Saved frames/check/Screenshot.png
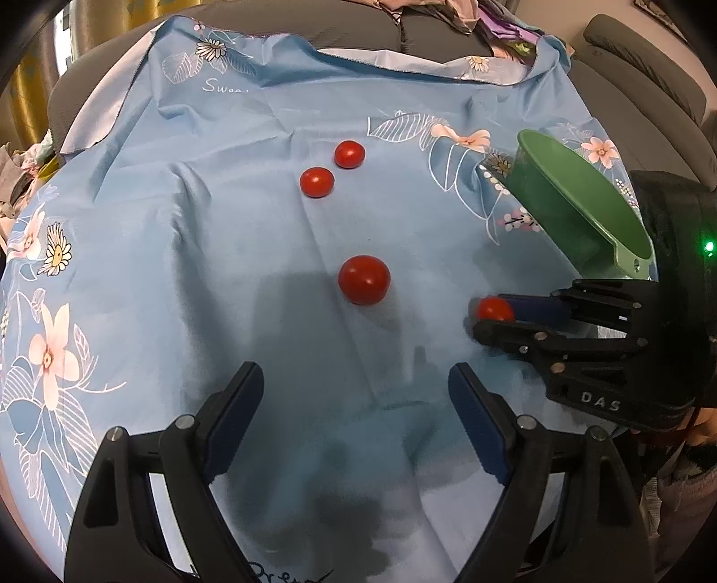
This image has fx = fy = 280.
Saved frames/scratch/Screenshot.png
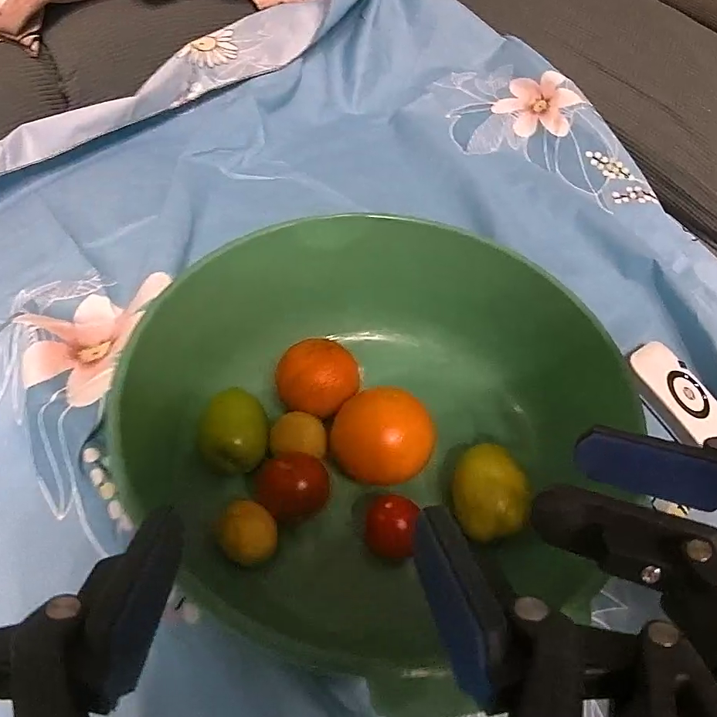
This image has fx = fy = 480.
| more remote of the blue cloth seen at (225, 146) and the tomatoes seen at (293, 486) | blue cloth |
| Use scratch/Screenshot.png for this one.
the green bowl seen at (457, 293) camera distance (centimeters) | 23.5 |
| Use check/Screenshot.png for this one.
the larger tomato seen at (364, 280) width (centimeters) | 3.2 |
